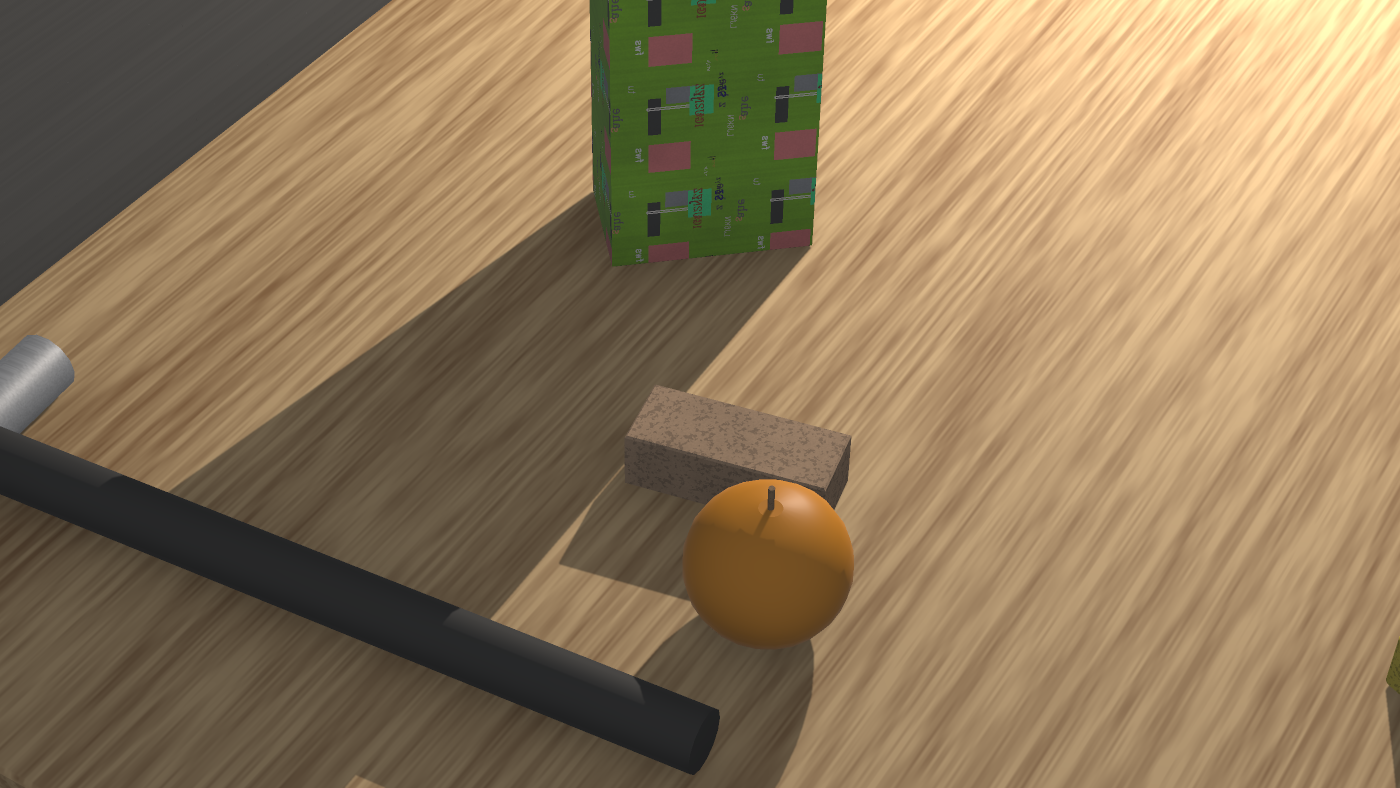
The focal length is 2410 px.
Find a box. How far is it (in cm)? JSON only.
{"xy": [728, 449], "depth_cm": 93.4}
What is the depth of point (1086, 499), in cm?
95.4
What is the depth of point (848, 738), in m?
0.863
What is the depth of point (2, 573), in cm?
91.5
